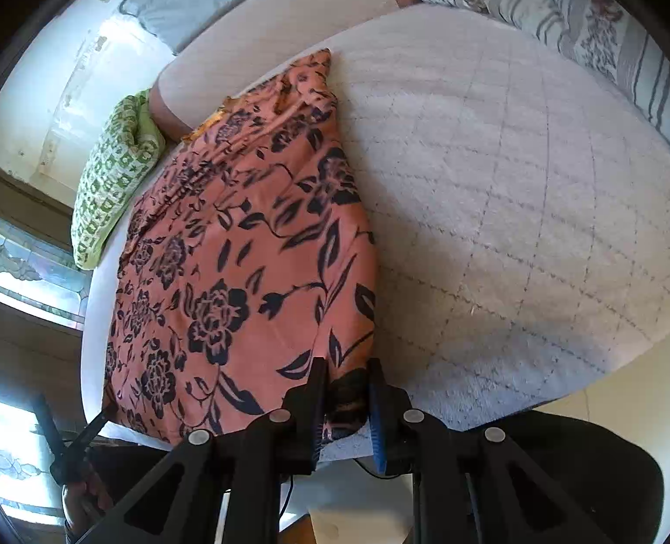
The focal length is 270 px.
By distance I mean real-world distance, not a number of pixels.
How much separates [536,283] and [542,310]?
0.013m

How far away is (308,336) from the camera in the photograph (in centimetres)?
14.9

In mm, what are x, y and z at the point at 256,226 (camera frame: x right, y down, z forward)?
(-62, -36, 206)

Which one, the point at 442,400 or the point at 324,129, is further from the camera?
the point at 324,129

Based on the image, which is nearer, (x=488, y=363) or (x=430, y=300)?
(x=488, y=363)

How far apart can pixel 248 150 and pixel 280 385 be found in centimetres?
25.3

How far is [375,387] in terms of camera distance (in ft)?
0.303

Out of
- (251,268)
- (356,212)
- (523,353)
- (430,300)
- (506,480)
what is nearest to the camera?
(506,480)

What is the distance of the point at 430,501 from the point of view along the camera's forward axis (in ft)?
0.130

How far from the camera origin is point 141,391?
0.225 metres

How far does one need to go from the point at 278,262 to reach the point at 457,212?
117mm

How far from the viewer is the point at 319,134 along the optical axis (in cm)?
21.3

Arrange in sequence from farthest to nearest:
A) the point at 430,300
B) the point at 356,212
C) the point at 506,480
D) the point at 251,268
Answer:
the point at 251,268 → the point at 356,212 → the point at 430,300 → the point at 506,480

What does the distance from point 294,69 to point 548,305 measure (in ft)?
1.352

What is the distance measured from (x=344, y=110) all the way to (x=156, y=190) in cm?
39.1

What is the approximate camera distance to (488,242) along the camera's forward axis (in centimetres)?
11.9

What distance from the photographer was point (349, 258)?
0.139 meters

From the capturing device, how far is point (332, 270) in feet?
0.492

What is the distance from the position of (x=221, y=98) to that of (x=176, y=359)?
2.012 ft

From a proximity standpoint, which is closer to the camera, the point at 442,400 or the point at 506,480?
the point at 506,480

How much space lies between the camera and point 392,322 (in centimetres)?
13.3

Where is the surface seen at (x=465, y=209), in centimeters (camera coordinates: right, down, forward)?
(6.9, -3.5, 13.1)

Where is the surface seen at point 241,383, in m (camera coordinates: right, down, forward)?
(-0.063, 0.073, 0.161)
